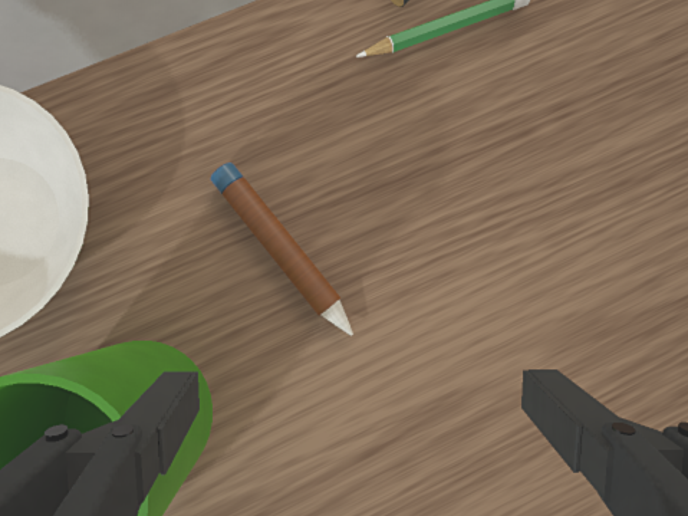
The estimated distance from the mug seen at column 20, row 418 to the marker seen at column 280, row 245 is 14.7 cm.
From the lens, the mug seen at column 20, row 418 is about 21.4 cm away.
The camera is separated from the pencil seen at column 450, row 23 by 28.9 cm.
